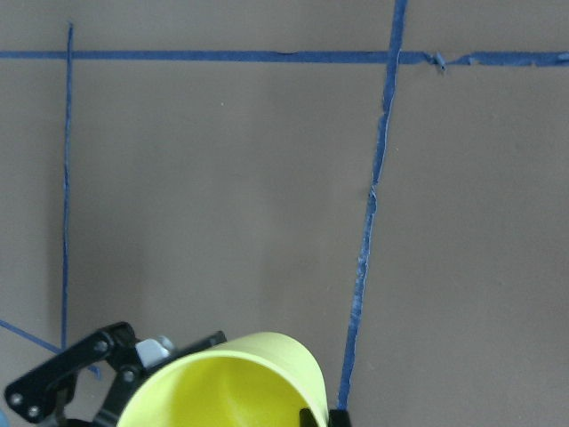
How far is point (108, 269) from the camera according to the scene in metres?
0.51

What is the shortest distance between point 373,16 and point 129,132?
0.29 meters

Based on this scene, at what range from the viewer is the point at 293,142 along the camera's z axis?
38.3cm

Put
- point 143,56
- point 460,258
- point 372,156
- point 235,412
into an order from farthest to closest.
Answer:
point 143,56 > point 372,156 > point 460,258 > point 235,412

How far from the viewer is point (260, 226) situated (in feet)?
1.34

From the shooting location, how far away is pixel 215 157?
424mm

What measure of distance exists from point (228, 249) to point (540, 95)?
0.30m

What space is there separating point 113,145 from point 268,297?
0.856 ft

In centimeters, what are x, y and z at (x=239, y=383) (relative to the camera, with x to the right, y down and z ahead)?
(-2.5, 9.3, 22.2)

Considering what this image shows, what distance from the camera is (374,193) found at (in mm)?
353

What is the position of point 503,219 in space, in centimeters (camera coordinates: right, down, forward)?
(16.5, 0.5, 31.1)

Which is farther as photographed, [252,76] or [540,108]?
[252,76]

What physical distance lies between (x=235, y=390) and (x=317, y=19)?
1.001ft

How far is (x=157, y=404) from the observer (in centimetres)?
18.7

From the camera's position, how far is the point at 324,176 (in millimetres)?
373

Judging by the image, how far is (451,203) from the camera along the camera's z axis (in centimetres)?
32.7

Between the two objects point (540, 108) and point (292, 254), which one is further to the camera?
point (292, 254)

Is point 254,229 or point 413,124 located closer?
point 413,124

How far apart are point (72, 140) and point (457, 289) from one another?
474 millimetres

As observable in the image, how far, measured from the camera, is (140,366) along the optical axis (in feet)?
0.81

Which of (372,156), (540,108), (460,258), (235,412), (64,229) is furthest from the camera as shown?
(64,229)

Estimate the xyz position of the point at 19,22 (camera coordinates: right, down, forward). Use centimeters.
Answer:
(-35.6, -25.3, 54.5)

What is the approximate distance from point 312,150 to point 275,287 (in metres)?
0.14
